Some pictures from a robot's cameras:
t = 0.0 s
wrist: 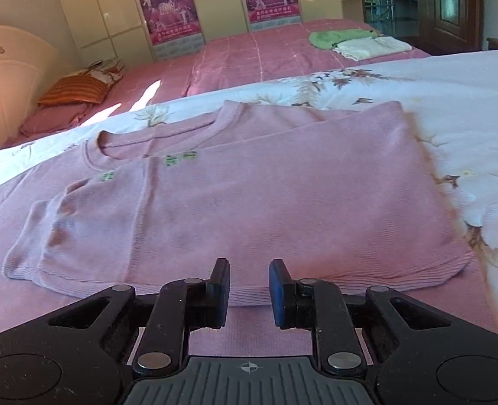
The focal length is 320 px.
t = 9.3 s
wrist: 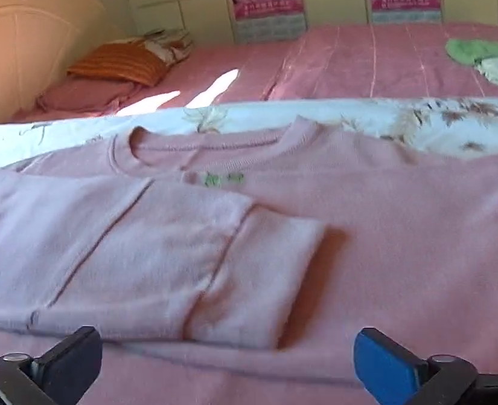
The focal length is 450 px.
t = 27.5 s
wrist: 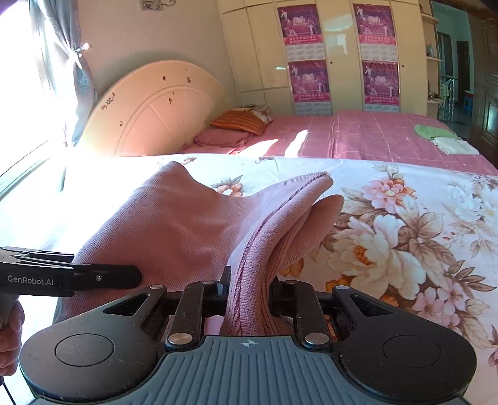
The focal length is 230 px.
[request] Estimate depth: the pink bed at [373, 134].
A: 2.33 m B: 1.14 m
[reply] B
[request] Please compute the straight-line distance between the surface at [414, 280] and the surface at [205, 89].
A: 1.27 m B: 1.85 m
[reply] B
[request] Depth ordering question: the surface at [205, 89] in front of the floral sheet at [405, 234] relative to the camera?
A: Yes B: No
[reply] B
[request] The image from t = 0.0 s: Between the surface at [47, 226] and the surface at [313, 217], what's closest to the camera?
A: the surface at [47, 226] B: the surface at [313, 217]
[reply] B
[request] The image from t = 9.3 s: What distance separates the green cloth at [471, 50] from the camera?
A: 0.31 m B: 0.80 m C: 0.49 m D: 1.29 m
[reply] D
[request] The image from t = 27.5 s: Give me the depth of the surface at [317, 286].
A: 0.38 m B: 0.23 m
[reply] B
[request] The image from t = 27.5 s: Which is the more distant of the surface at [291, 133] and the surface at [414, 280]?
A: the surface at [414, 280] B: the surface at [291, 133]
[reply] B
